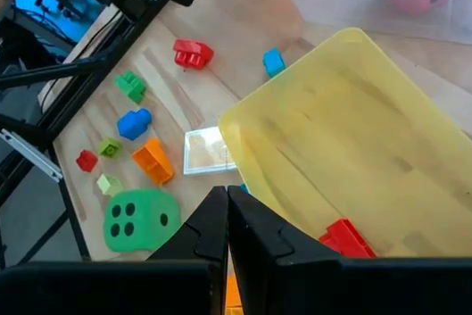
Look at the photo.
Which half of the photo could you skip when looking for the small yellow block at pixel (x=109, y=184), left or right?
A) right B) left
-> A) right
From which side of the photo should a sideways-moving cover start so that the red block at pixel (x=194, y=53) stays visible longer than the small yellow block at pixel (x=109, y=184), right or left?
A) right B) left
-> B) left
Would the horizontal pixel coordinate of the centre be larger than that of the orange block at pixel (x=150, y=158)?
A) no B) yes
-> B) yes
If you stood behind the camera looking the way it points, which hand would be on the side of the orange block at pixel (x=150, y=158): right or left?
A) left B) right
-> A) left
A curtain is raised over the photo from its bottom edge. Which of the small yellow block at pixel (x=109, y=184) or the red block at pixel (x=194, y=53) gets covered first?
A) the red block B) the small yellow block
-> B) the small yellow block
